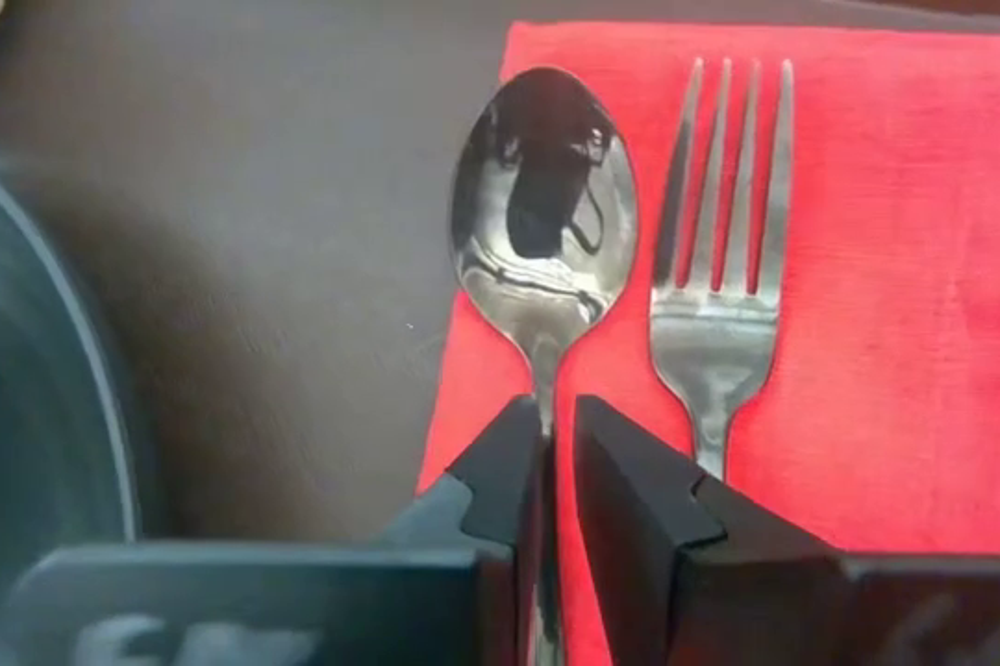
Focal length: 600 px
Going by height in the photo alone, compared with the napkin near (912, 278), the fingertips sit lower.
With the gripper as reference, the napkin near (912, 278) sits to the right.
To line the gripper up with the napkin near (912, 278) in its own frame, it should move 0.067 m right and 0.026 m up.
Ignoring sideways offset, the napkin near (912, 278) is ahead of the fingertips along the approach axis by 0.013 m.
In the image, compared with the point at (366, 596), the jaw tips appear higher.
